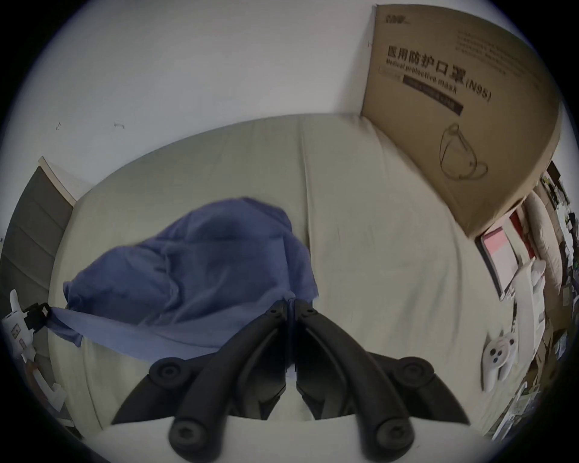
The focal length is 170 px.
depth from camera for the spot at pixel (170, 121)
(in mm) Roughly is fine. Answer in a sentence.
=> From where the picture was taken, the spot at pixel (170, 121) is about 419 millimeters away.
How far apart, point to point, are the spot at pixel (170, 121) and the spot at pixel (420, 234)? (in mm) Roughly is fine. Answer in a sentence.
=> The spot at pixel (170, 121) and the spot at pixel (420, 234) sit about 778 millimeters from each other.
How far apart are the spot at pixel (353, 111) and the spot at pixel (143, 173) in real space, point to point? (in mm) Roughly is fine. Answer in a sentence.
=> Measured in 3D, the distance from the spot at pixel (353, 111) to the spot at pixel (143, 173) is 789 millimeters.
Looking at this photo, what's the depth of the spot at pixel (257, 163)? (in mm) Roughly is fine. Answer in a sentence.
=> The distance from the camera to the spot at pixel (257, 163) is 354 millimeters.
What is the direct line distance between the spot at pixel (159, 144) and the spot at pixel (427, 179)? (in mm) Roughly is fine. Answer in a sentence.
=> The distance separating the spot at pixel (159, 144) and the spot at pixel (427, 179) is roughly 883 millimeters.
